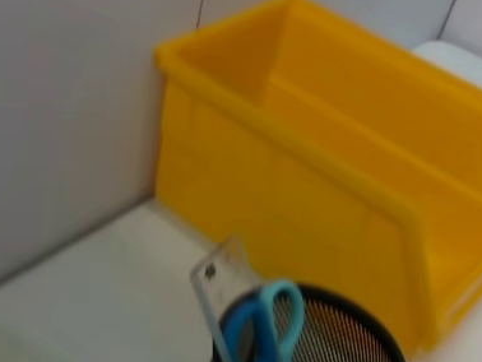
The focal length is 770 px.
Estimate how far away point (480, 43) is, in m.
0.78
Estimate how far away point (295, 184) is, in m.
0.43
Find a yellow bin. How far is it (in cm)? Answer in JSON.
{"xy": [418, 222], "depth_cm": 38.5}
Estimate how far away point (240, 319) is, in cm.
32.5
